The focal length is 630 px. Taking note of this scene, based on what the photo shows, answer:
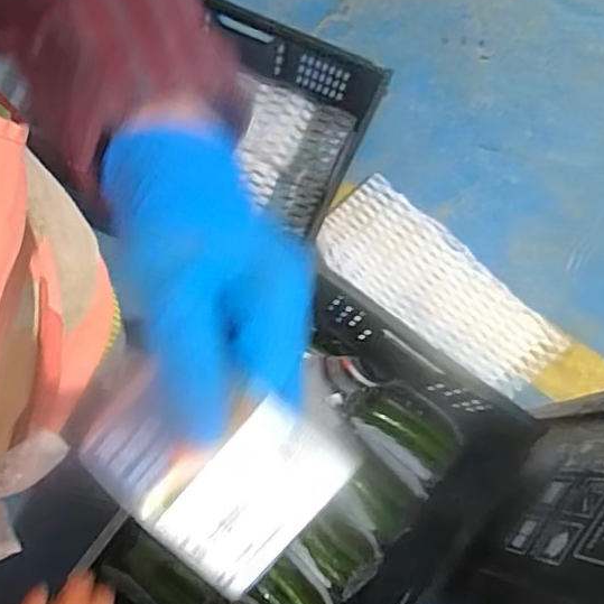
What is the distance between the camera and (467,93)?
5.141 ft

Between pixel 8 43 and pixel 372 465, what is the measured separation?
88.6 centimetres

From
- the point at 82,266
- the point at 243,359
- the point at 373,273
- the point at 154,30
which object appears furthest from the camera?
the point at 373,273

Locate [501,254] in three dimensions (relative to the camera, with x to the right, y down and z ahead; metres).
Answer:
(0.415, -0.092, 1.447)

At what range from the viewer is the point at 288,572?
3.169ft

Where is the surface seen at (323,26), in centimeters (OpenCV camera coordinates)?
(3.6, -64.4, 158.0)

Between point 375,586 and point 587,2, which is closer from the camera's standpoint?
point 375,586

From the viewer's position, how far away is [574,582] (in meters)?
0.669

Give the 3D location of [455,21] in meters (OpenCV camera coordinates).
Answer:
(0.343, -0.647, 1.618)

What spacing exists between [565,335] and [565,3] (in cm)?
84.3

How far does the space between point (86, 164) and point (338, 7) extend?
1478mm

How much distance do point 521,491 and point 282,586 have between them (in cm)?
38.0

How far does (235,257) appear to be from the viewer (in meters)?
0.220

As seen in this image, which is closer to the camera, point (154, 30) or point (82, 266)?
point (154, 30)

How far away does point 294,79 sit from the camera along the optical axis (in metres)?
1.368

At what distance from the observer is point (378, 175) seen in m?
1.448

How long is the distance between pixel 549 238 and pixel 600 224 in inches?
5.61

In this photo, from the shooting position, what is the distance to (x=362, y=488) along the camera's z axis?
1.012 meters

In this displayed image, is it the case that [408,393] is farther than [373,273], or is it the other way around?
[373,273]

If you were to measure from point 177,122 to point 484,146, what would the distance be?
1.383m

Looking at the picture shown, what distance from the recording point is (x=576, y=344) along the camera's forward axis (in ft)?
4.720

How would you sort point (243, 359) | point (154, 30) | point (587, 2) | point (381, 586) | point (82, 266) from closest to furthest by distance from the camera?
point (243, 359), point (154, 30), point (82, 266), point (381, 586), point (587, 2)

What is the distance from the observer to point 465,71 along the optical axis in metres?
1.590
